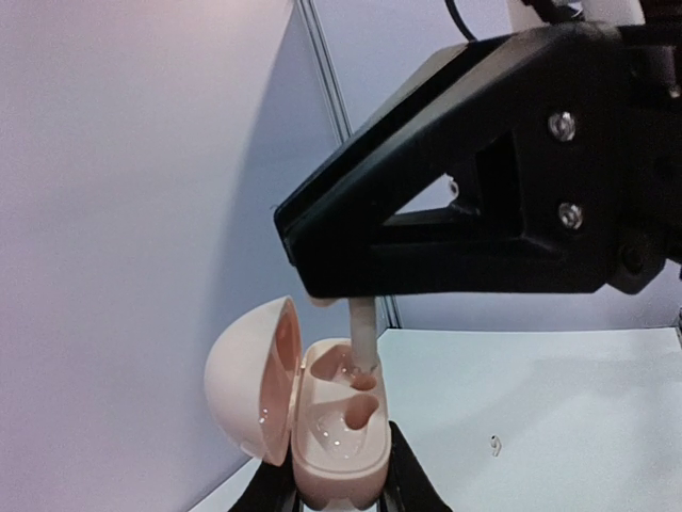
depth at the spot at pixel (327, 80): 832 millimeters.
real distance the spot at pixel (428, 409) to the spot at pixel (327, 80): 766 millimeters.
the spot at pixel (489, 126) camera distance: 60 millimeters.
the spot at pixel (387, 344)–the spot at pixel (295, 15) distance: 838 millimeters.
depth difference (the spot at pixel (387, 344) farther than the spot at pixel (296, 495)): 787 millimeters.
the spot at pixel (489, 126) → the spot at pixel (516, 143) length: 8 millimeters.
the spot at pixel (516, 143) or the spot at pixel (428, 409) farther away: The spot at pixel (428, 409).
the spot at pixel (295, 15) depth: 754 millimeters.
